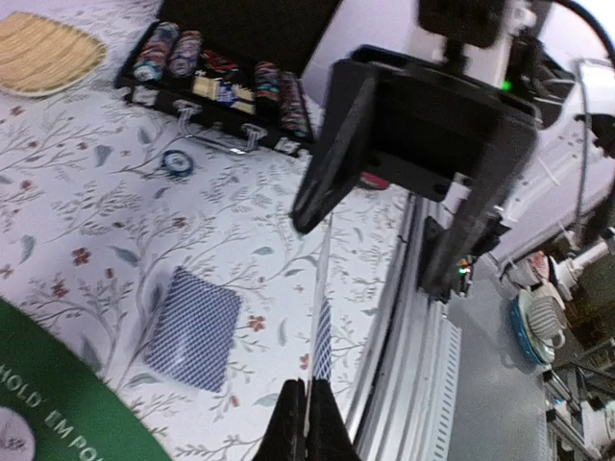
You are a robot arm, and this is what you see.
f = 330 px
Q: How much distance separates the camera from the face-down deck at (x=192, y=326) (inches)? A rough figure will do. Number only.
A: 9
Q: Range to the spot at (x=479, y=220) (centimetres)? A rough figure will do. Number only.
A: 11
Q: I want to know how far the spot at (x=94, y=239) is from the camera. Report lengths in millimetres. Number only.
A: 243
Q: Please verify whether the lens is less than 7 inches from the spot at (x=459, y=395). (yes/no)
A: no
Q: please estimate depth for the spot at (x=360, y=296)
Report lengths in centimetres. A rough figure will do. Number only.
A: 39
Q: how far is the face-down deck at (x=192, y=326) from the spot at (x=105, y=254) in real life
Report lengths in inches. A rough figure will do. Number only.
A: 4
